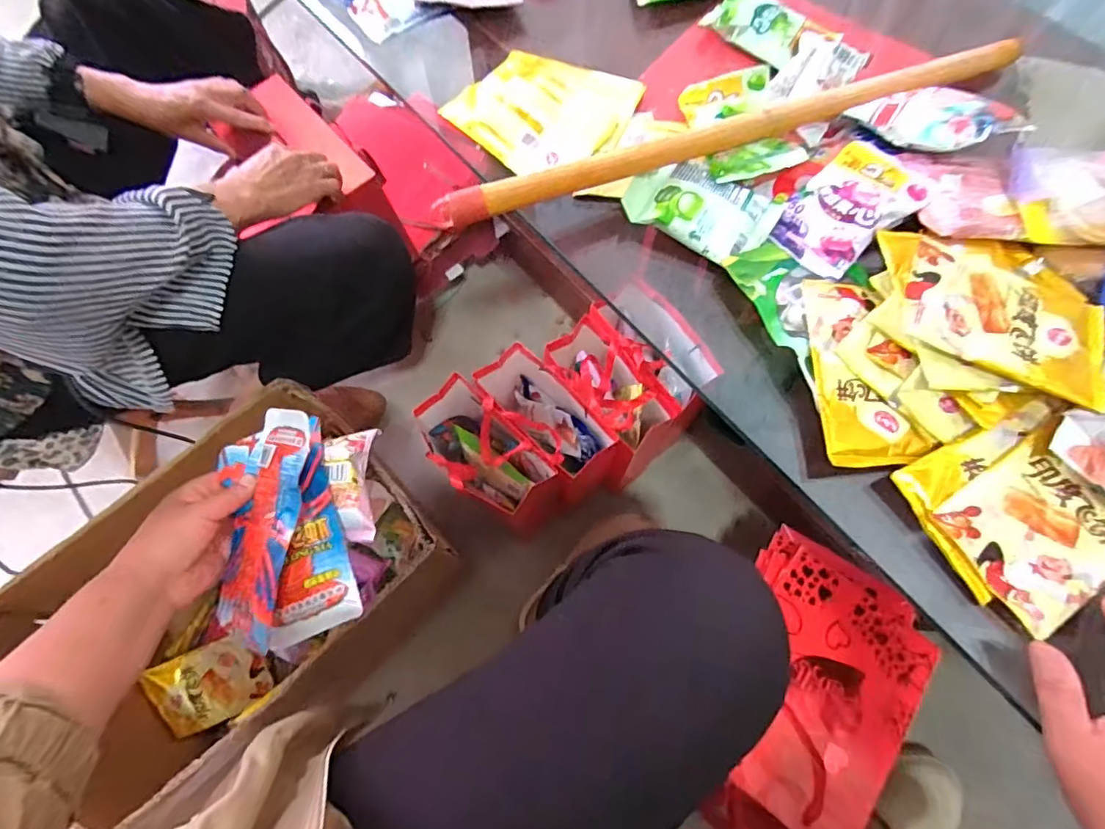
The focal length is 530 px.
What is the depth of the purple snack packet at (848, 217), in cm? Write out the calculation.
Opposite edges: (794, 260), (898, 159)
True span ~ 12.9 cm
Apparent span = sqrt((898 - 794)**2 + (260 - 159)**2) = 145 px
Distance from the camera = focal length * true span / apparent span = 530 * 12.9 / 145 = 47.2 cm
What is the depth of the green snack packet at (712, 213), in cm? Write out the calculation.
Opposite edges: (633, 177), (764, 241)
True span ~ 13.2 cm
Apparent span = sqrt((764 - 633)**2 + (241 - 177)**2) = 146 px
Distance from the camera = focal length * true span / apparent span = 530 * 13.2 / 146 = 47.9 cm
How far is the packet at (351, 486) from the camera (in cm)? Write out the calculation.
Opposite edges: (354, 433), (351, 542)
True span ~ 10.3 cm
Apparent span = sqrt((354 - 351)**2 + (542 - 433)**2) = 109 px
Distance from the camera = focal length * true span / apparent span = 530 * 10.3 / 109 = 50.1 cm
